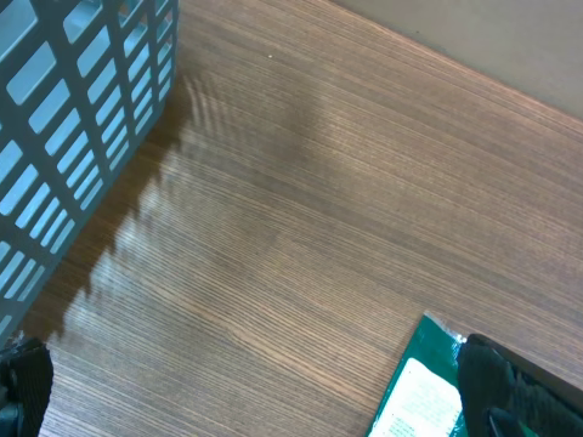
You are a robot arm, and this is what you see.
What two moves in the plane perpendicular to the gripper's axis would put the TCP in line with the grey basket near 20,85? 3.7in left; 2.0in up
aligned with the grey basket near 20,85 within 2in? no
